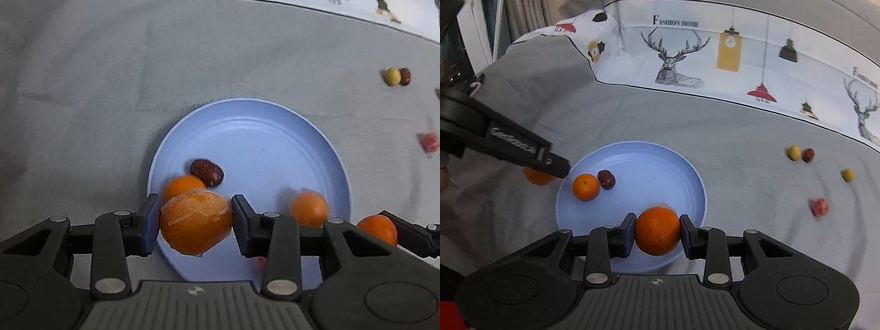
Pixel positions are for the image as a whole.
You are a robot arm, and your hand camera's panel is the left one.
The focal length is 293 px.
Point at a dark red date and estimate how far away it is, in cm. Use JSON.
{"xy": [207, 172], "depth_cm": 25.9}
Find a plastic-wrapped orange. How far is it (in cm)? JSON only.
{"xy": [196, 222], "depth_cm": 12.9}
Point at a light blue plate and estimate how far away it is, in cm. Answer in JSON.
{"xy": [261, 134], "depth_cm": 30.0}
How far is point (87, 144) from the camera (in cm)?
27.4
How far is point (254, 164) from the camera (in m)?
0.286
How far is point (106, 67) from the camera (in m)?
0.317
